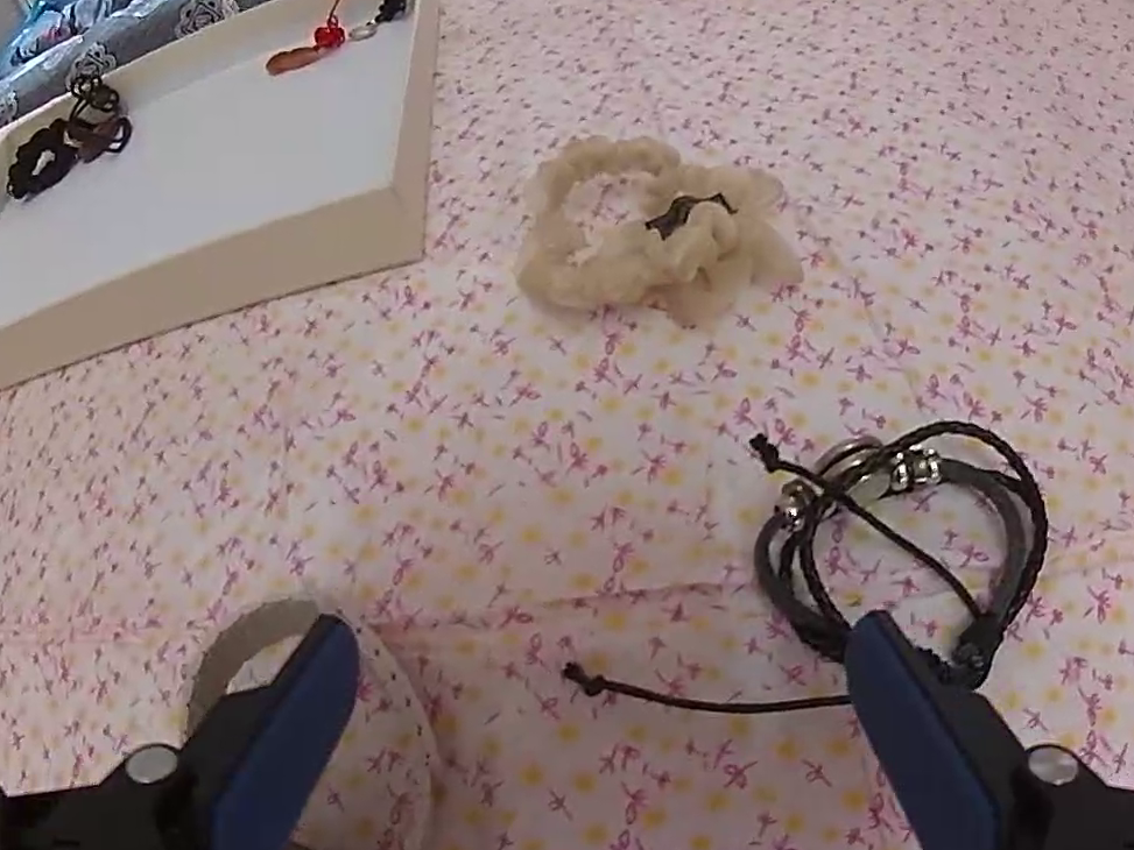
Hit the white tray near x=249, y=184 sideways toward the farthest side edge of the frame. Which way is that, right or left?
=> Right
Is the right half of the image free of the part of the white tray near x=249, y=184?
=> Yes
